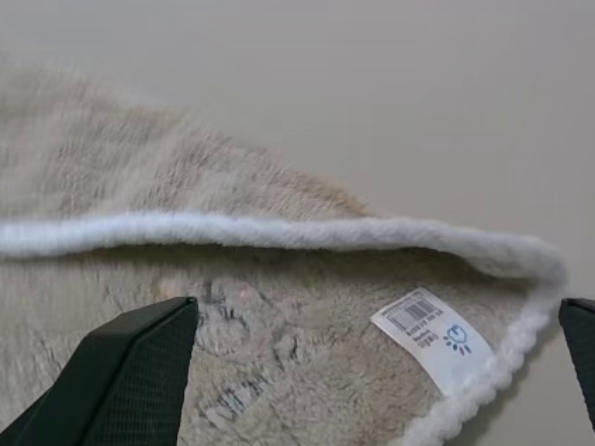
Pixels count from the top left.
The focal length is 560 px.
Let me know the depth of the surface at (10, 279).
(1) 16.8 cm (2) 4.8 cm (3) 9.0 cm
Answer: 1
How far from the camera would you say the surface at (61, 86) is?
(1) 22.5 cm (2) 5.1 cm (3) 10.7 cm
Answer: 1
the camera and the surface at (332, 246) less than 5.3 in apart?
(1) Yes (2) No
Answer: 2
